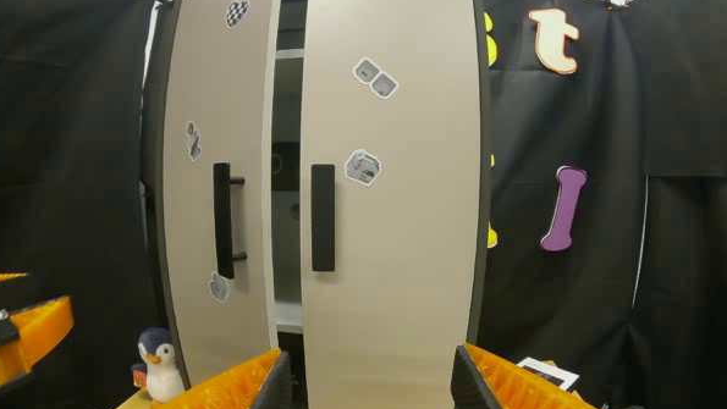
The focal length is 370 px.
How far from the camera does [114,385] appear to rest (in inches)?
35.91

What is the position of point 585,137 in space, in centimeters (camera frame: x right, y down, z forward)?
(69.0, -25.0, 97.4)

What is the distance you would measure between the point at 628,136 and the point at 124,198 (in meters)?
1.691

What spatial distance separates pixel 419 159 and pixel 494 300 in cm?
76.8

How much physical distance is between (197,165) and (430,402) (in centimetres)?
55.4

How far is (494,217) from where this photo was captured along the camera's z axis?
3.363 feet

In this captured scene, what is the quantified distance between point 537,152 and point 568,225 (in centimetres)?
27.4

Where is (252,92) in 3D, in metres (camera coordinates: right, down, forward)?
(-0.139, -0.163, 0.432)

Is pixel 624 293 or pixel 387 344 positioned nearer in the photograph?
pixel 387 344

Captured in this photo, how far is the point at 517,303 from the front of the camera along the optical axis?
3.436ft

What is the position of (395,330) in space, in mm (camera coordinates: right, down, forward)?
(46, 203, 501)

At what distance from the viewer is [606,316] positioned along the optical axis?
1.009 metres

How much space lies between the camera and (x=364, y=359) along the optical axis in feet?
1.654

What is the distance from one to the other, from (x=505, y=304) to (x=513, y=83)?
0.764 m

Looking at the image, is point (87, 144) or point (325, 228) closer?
point (325, 228)

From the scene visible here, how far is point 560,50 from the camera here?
946 mm

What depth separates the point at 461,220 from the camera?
1.612 ft

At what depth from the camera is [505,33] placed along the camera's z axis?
959mm

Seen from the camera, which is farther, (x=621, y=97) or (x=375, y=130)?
(x=621, y=97)

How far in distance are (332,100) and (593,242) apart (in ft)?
3.214

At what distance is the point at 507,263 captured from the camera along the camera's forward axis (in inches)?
40.81
